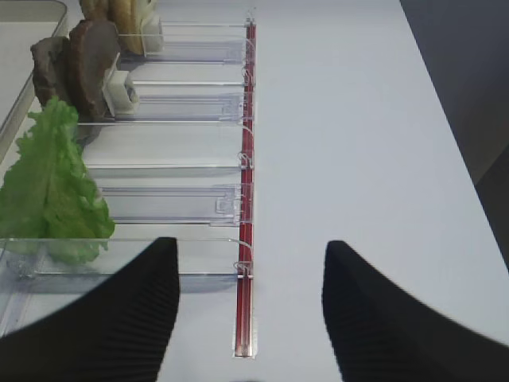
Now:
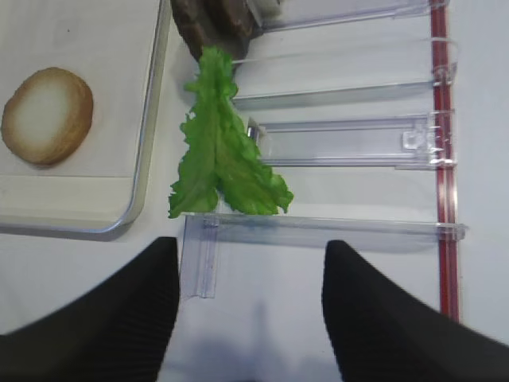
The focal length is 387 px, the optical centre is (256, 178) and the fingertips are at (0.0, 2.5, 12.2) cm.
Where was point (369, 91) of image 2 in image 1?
[195, 170]
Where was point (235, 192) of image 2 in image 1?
[60, 235]
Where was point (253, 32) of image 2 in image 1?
[105, 116]
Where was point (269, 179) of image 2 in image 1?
[92, 199]
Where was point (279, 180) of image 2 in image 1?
[102, 202]
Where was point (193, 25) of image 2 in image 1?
[49, 89]
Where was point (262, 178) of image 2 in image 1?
[86, 201]
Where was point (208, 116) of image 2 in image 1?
[47, 147]
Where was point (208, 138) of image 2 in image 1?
[42, 168]
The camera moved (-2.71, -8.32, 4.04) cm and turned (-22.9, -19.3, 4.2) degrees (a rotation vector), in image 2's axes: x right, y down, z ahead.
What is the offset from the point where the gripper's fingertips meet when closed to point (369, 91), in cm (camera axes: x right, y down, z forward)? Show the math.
Match in image 1: (195, 170)
Lens distortion: small
With the camera's turn undone = (195, 170) rotated by (22.9, 19.3, -4.2) degrees = (322, 3)
Parallax in y = 3 − 91 = -88 px
Pixels from centre = 3 − 178 = -175 px
Depth = (focal length × move down − pixels from centre × move ahead) ÷ parallax = (387 × (-8.32) − (-175) × 4.04) ÷ (-88) = (-3219.84 − (-707)) ÷ (-88) = -2512.84 ÷ (-88) = 28.6 cm
Right of the camera = (x − centre x) × depth ÷ focal length = (369 − 256) × 28.6 ÷ 387 = 8.4 cm
Down from the camera = (y − centre y) × depth ÷ focal length = (91 − 178) × 28.6 ÷ 387 = -6.4 cm
Offset = (right, down, depth) − fingertips = (8.4, -6.4, 28.6) − (0.0, 2.5, 12.2) = (8.4, -8.9, 16.4) cm
Is that point where the fingertips would close? no
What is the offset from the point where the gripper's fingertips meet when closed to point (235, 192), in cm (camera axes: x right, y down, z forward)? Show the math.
Match in image 1: (60, 235)
Lens distortion: small
With the camera's turn undone = (60, 235) rotated by (22.9, 19.3, -4.2) degrees = (203, 87)
Parallax in y = 87 − 192 = -105 px
Pixels from centre = 87 − 178 = -91 px
Depth = (focal length × move down − pixels from centre × move ahead) ÷ parallax = (387 × (-8.32) − (-91) × 4.04) ÷ (-105) = (-3219.84 − (-367.64)) ÷ (-105) = -2852.2 ÷ (-105) = 27.2 cm
Right of the camera = (x − centre x) × depth ÷ focal length = (235 − 256) × 27.2 ÷ 387 = -1.5 cm
Down from the camera = (y − centre y) × depth ÷ focal length = (192 − 178) × 27.2 ÷ 387 = 1.0 cm
Offset = (right, down, depth) − fingertips = (-1.5, 1.0, 27.2) − (0.0, 2.5, 12.2) = (-1.5, -1.5, 15.0) cm
Is that point where the fingertips would close? no
